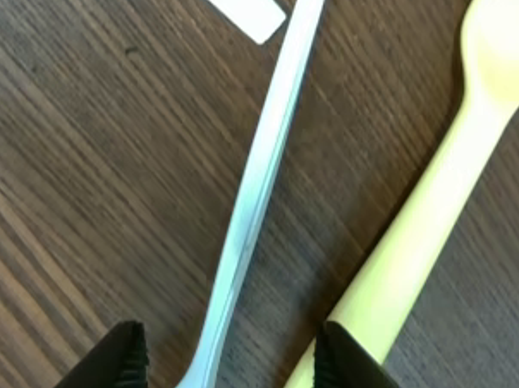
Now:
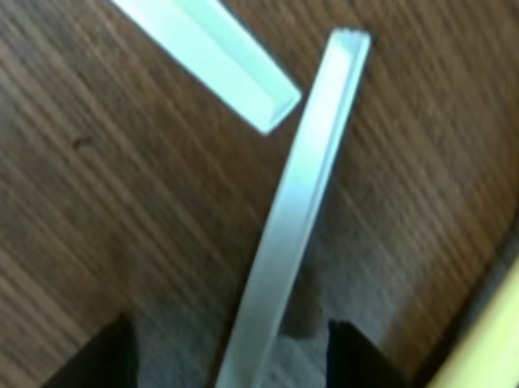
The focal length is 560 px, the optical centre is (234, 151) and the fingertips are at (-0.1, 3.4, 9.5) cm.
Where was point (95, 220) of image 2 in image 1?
[139, 107]
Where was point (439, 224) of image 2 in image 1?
[391, 114]
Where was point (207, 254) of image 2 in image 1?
[219, 134]
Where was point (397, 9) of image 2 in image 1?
out of view
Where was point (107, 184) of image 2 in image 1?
[148, 80]
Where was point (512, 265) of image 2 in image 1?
[444, 142]
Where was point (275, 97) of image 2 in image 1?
[268, 17]
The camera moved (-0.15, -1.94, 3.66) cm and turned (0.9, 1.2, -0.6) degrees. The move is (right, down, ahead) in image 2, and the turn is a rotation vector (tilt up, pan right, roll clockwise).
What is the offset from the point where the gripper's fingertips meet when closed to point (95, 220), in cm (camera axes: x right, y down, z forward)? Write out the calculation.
Same point in image 1: (139, 107)
Lens distortion: small
Without the rotation = (139, 107) rotated by (-0.9, -1.2, 0.6) degrees = (127, 115)
Shift in y = 115 - 220 = -105 px
Pixels from centre = 115 - 151 = -36 px
Depth = (focal length × move down - pixels from centre × move ahead) / shift = (560 × (-1.94) - (-36) × 3.66) / (-105) = (-1086.4 - (-131.76)) / (-105) = -954.64 / (-105) = 9.1 cm
Right of the camera = (x - centre x) × depth / focal length = (95 - 234) × 9.1 / 560 = -2.3 cm
Down from the camera = (y - centre y) × depth / focal length = (220 - 151) × 9.1 / 560 = 1.1 cm
From the fingertips = (right, down, depth) - fingertips = (-2.3, 1.1, 9.1) - (-0.1, 3.4, 9.5) = (-2.2, -2.3, -0.4) cm
Would the fingertips close on that exact spot? no
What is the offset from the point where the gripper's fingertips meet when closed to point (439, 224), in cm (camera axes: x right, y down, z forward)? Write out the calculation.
Same point in image 1: (391, 114)
Lens distortion: small
Without the rotation = (391, 114) rotated by (-0.9, -1.2, 0.6) degrees = (379, 125)
Shift in y = 125 - 224 = -99 px
Pixels from centre = 125 - 151 = -26 px
Depth = (focal length × move down - pixels from centre × move ahead) / shift = (560 × (-1.94) - (-26) × 3.66) / (-99) = (-1086.4 - (-95.16)) / (-99) = -991.24 / (-99) = 10.0 cm
Right of the camera = (x - centre x) × depth / focal length = (439 - 234) × 10.0 / 560 = 3.7 cm
Down from the camera = (y - centre y) × depth / focal length = (224 - 151) × 10.0 / 560 = 1.3 cm
From the fingertips = (right, down, depth) - fingertips = (3.7, 1.3, 10.0) - (-0.1, 3.4, 9.5) = (3.8, -2.1, 0.5) cm
Would the fingertips close on that exact spot? maybe
